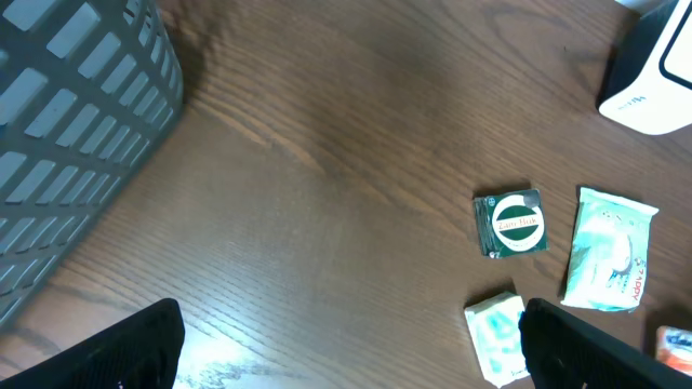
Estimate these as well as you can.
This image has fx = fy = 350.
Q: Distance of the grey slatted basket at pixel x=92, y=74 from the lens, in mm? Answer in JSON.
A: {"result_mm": 173}
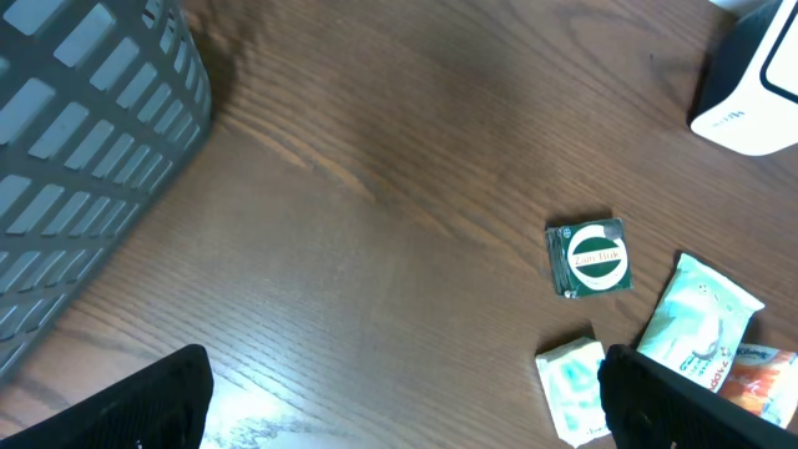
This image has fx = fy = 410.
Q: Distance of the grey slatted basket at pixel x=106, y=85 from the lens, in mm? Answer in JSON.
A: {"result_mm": 182}
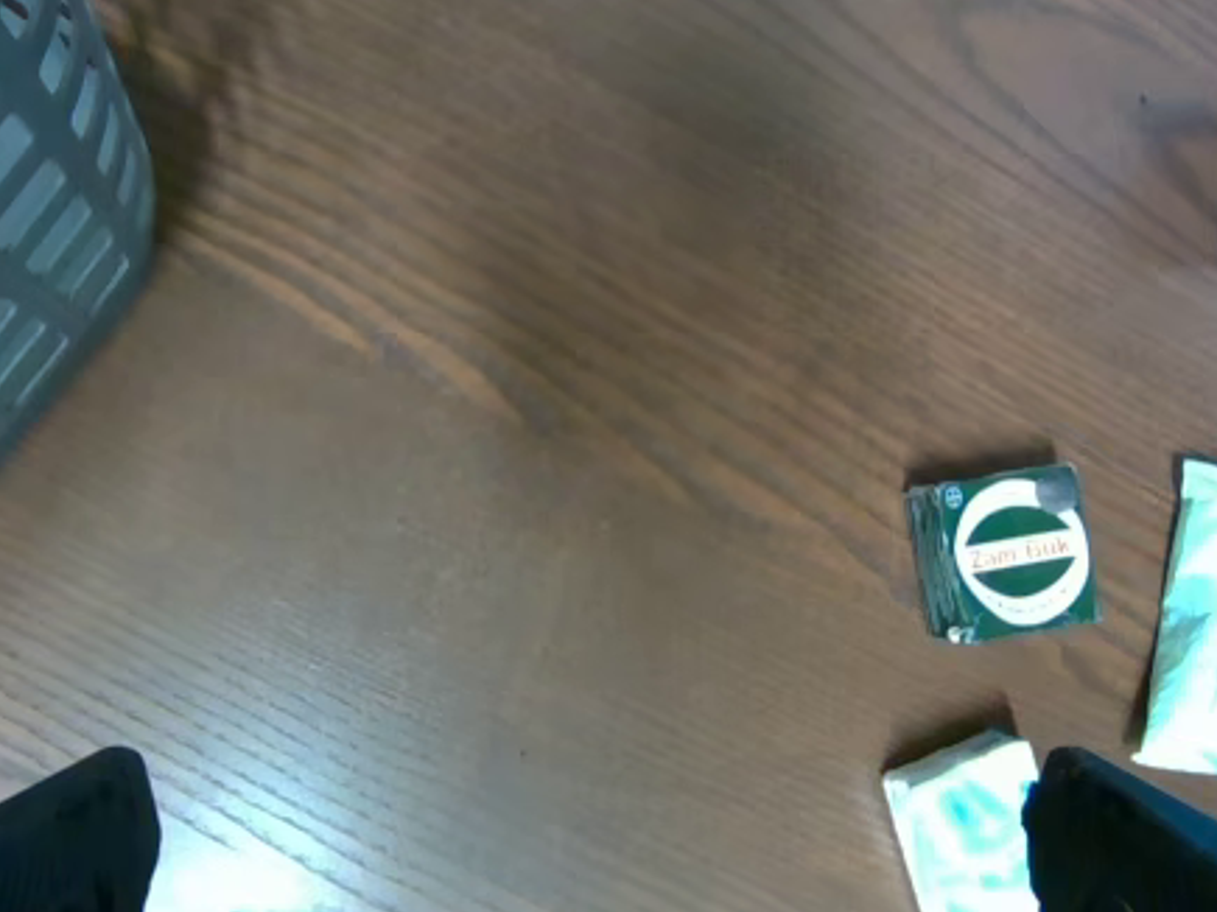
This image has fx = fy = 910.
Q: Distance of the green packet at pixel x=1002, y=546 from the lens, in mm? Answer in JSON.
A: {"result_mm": 344}
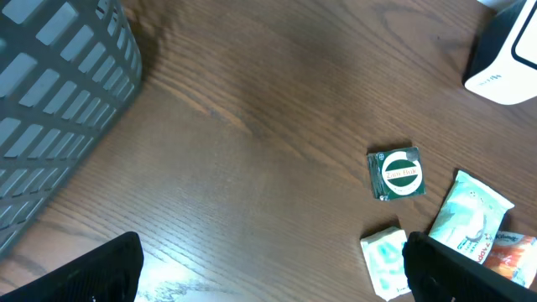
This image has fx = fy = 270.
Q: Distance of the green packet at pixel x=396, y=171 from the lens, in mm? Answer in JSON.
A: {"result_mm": 344}
